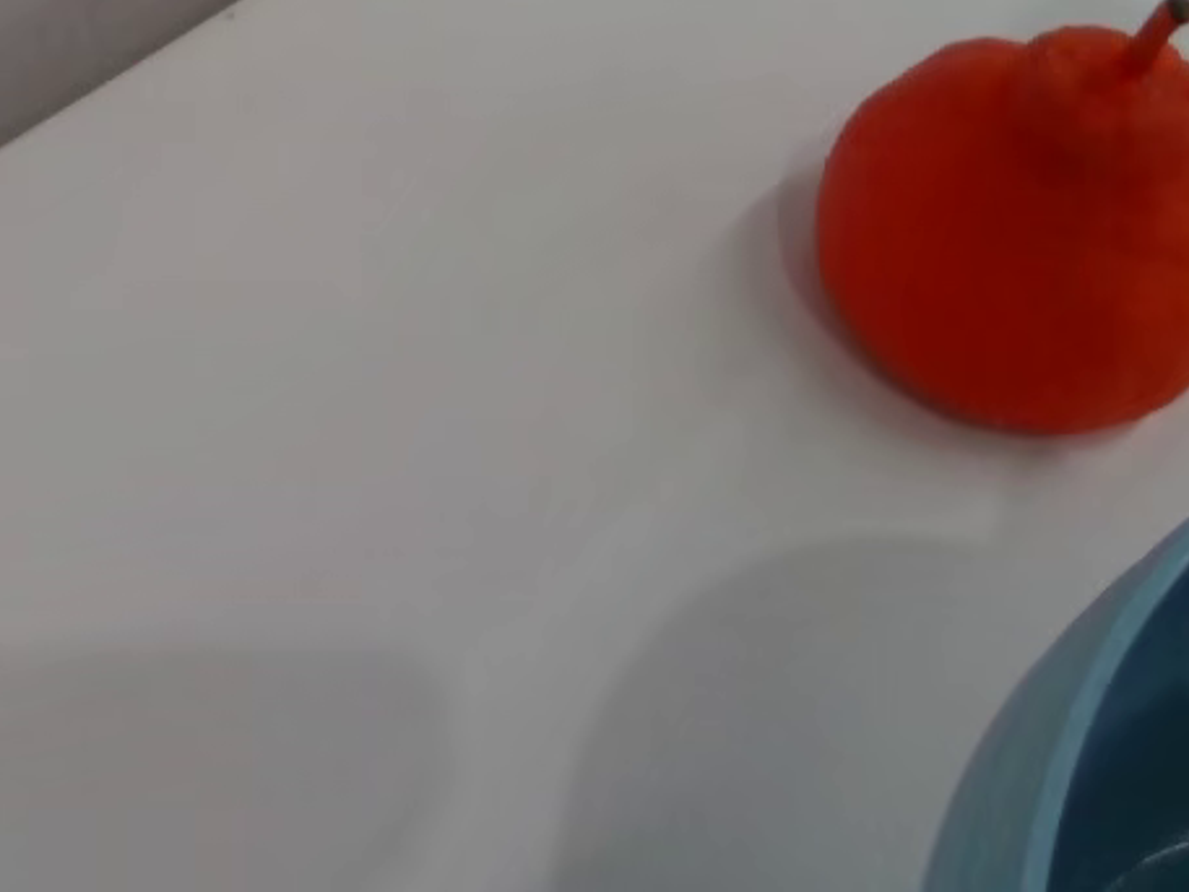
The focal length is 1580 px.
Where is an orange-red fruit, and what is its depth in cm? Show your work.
Location: (1039, 243)
Edges: (992, 40), (1075, 430)
Span in the image = √((1075 - 992)² + (430 - 40)²) = 399 px
Real span ≈ 7.7 cm
Depth = focal length × real span / span in the image = 1580 × 7.7 / 399 = 30.5 cm
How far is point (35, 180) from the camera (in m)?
0.340
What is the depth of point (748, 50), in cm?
38.2
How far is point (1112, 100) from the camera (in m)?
0.283
